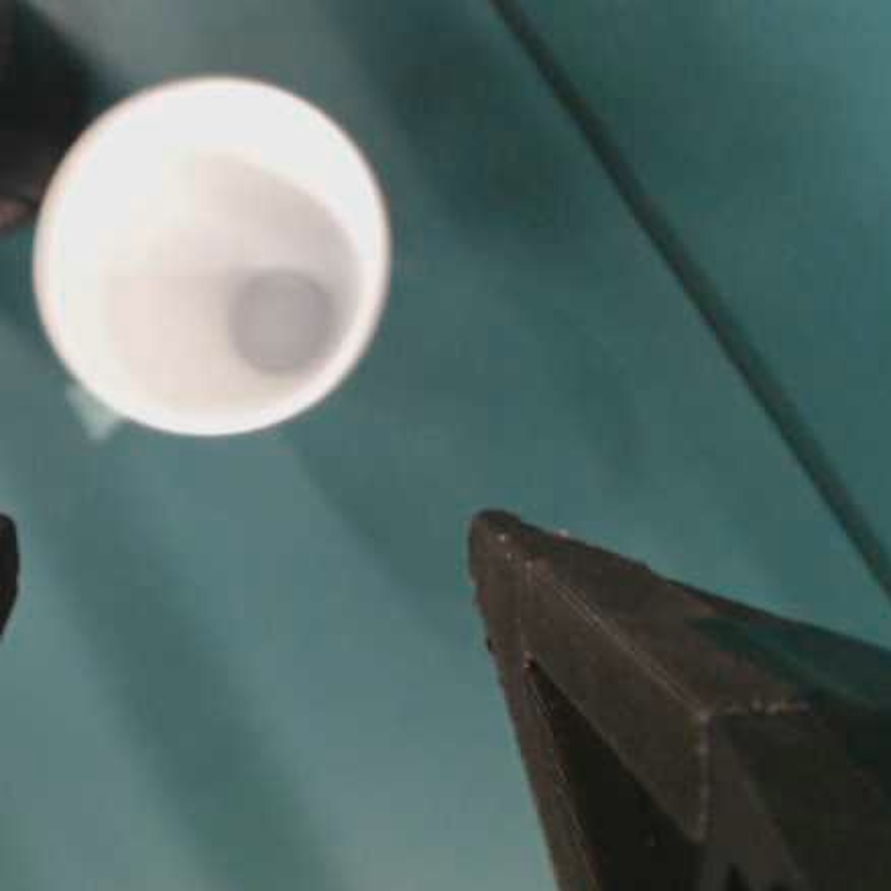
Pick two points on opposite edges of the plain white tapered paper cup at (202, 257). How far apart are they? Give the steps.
Physical span ≈ 8.1 cm
Opposite edges: (33, 257), (389, 257)
Span in pixels = 389 - 33 = 356 px
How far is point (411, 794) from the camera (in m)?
0.333
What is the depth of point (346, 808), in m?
0.336
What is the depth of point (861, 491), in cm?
31.6
